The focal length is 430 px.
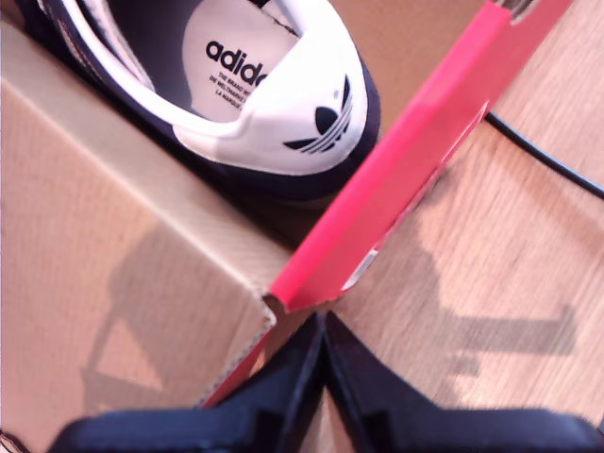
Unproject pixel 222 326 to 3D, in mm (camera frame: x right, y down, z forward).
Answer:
(-23, 23, 110)

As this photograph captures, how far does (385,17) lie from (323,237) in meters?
0.162

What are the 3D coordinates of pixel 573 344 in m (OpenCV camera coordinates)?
(0.109, 0.046, 0.180)

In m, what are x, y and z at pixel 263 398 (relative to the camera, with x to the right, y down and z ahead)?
(-0.009, 0.031, 0.082)

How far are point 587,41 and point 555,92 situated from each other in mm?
28

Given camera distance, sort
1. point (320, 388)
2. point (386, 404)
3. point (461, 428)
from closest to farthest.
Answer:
point (461, 428) → point (386, 404) → point (320, 388)

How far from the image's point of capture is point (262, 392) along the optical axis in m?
0.085

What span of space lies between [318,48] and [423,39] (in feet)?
0.363

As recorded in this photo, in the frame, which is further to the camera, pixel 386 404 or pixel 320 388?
pixel 320 388

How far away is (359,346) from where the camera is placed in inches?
4.14

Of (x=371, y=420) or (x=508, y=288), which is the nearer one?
(x=371, y=420)

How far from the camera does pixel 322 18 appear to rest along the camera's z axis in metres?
0.123

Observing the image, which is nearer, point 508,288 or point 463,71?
point 463,71

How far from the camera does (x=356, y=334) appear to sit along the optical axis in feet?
0.662

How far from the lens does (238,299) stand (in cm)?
10.9

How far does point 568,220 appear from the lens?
186 millimetres

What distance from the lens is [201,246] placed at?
0.116 m

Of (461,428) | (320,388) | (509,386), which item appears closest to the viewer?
(461,428)

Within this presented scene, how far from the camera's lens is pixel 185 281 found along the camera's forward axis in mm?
115

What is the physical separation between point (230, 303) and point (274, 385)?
0.096 feet

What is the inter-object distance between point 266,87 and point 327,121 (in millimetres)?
20

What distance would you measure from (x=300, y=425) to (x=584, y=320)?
0.149 metres

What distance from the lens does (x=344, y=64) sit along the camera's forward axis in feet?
0.394
